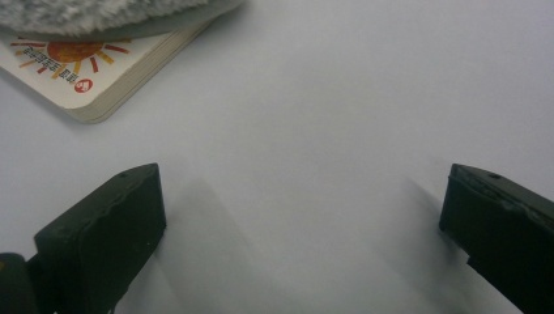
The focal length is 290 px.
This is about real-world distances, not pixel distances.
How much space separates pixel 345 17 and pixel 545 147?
4.02 inches

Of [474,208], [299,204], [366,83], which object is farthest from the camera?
[366,83]

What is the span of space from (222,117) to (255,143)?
0.060ft

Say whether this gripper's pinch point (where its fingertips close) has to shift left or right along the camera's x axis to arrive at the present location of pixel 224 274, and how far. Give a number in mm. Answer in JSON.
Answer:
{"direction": "left", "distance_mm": 25}

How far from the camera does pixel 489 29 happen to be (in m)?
0.140

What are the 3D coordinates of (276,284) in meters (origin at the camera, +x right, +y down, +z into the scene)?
(0.000, 0.039, 0.087)

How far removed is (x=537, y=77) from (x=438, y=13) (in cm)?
5.4

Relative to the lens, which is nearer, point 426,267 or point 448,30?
point 426,267

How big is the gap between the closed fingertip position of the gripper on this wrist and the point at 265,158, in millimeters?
15

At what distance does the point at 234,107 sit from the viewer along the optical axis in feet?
0.385

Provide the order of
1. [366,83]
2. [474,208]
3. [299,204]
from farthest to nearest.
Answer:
[366,83], [299,204], [474,208]

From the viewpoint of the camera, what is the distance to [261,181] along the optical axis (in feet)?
0.337

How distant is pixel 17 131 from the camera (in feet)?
0.367

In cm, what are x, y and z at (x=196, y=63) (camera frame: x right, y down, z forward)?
(-3.6, -4.2, 12.9)

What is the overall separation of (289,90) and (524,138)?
0.096 meters

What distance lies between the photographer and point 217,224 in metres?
0.095

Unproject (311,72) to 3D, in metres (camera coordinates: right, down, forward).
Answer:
(0.016, -0.037, 0.127)

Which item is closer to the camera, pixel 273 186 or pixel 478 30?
pixel 273 186

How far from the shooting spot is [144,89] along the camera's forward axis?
122mm

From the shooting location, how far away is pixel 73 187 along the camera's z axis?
101mm

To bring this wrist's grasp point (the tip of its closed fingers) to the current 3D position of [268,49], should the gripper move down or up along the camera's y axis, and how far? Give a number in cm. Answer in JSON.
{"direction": "up", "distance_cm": 5.7}

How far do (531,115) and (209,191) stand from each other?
133mm

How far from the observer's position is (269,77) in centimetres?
12.5

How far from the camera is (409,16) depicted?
0.144 metres

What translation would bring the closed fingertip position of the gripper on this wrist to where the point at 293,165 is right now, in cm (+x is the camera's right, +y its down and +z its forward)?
(-0.3, -0.3, -0.7)

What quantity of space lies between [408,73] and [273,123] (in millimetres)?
66

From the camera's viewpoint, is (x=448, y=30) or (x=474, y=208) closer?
(x=474, y=208)
